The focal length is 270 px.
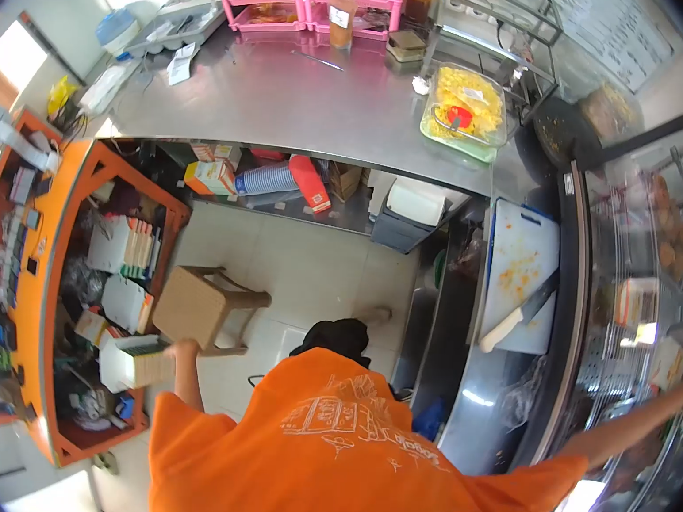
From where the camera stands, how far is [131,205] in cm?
108.1

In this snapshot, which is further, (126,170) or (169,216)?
(169,216)

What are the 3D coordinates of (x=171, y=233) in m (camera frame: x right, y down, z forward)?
(-0.964, -0.126, 1.319)

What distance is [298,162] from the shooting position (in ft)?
3.702

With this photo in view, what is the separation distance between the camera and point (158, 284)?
1262 millimetres

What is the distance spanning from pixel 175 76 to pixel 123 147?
321mm

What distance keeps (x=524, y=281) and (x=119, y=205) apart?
1672mm

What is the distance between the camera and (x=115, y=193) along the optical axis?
0.965m

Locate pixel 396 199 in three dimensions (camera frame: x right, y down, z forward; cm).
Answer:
(18.4, -18.9, 88.5)

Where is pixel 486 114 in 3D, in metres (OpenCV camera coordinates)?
(0.390, -0.378, 0.580)

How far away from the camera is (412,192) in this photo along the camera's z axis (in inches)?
34.01

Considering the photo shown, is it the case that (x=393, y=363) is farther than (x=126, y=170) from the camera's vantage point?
Yes

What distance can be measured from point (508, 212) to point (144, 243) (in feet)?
5.071

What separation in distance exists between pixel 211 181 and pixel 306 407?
1.306 m

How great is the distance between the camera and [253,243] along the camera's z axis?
1.485m

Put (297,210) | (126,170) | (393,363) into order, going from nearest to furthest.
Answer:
(126,170) < (393,363) < (297,210)

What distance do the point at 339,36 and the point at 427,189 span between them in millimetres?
583

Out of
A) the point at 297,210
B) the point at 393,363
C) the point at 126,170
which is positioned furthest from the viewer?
the point at 297,210

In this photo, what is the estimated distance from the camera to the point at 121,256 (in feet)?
3.292

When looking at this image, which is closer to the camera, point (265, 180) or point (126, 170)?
point (126, 170)

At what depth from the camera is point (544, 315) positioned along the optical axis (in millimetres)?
520

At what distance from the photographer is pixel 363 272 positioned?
1.426m

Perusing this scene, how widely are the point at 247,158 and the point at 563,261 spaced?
5.139 feet
